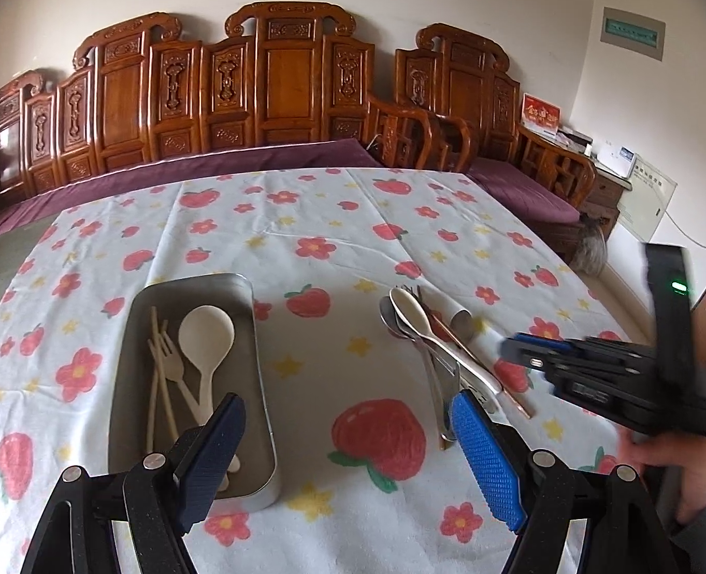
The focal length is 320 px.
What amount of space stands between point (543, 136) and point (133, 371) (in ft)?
5.987

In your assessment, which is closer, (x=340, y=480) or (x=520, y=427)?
(x=340, y=480)

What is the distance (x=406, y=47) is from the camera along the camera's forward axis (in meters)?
1.119

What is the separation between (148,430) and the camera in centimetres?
20.6

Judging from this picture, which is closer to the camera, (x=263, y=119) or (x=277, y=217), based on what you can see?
(x=277, y=217)

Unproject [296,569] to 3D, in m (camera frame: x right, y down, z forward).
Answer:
(-0.039, 0.191, 0.151)

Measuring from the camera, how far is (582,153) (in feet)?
4.330

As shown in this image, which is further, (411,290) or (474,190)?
(474,190)

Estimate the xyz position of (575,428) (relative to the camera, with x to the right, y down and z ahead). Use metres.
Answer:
(0.237, 0.144, 0.251)

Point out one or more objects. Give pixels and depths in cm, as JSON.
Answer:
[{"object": "cream spoon", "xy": [205, 333], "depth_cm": 27.4}, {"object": "carved wooden bench", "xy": [272, 84], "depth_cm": 104.9}, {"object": "metal tray", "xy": [258, 374], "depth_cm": 27.2}, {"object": "cream fork", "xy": [170, 361], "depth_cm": 25.7}, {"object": "white tablecloth", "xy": [350, 229], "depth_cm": 48.0}]

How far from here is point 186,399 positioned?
0.236 meters

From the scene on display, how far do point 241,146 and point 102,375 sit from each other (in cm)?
112.7

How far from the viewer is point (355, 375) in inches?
11.23

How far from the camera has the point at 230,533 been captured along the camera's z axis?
16.4 centimetres

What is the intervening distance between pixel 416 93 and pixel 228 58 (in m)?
0.805

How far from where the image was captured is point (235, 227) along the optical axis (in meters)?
0.457

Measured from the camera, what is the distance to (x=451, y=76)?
1190 millimetres

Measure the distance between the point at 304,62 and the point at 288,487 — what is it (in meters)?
1.351
